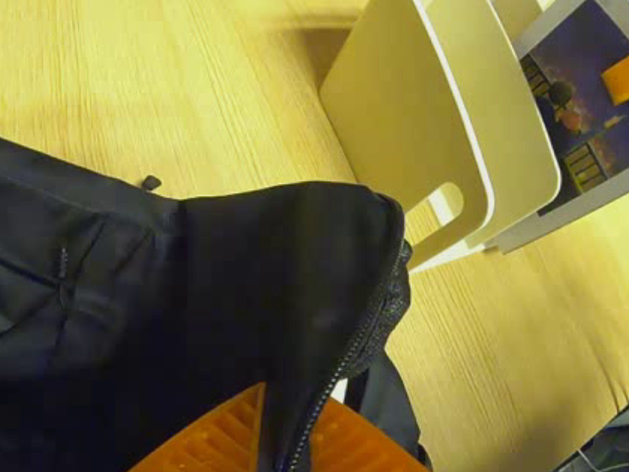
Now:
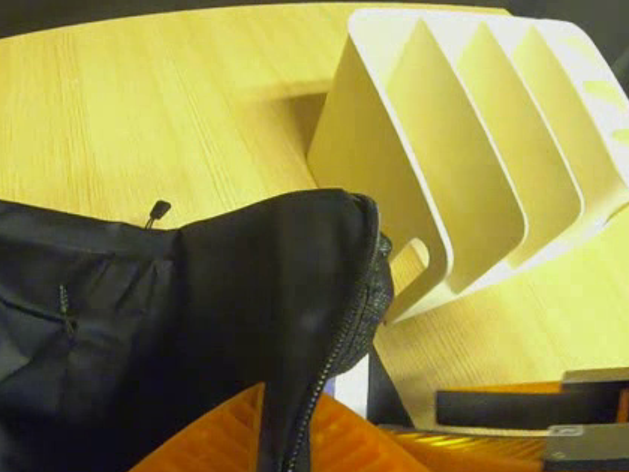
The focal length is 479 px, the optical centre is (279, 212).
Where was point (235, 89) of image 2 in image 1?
[246, 15]
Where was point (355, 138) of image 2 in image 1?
[384, 73]
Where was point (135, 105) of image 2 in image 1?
[137, 24]
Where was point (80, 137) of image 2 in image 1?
[73, 53]
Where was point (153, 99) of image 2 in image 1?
[157, 19]
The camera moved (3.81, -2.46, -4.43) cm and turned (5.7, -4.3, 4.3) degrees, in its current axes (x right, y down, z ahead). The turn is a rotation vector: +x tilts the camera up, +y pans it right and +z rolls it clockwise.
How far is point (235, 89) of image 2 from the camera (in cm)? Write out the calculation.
Same point in image 1: (246, 15)
Lens distortion: too large to triangulate
Depth by eye ≈ 55.0 cm
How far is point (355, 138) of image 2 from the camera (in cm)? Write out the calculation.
Same point in image 1: (384, 73)
Lens distortion: too large to triangulate
Depth by eye ≈ 39.8 cm
